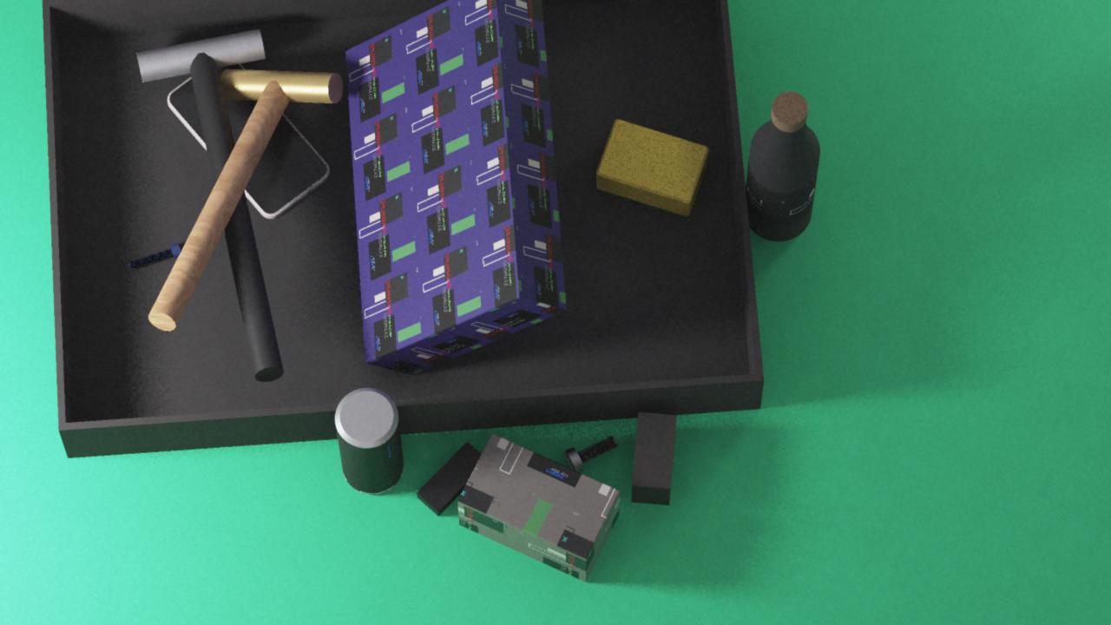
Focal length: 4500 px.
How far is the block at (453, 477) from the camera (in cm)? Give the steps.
Actual size ≈ 6.5 cm
Edges: (426, 505), (479, 452)
Size in the image = √((479 - 426)² + (505 - 452)²) = 75 px
Distance from the camera = focal length · actual size / size in the image = 4500 · 6.5 / 75 = 390.0 cm
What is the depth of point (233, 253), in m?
3.864
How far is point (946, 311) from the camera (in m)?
3.928
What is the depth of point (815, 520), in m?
3.862
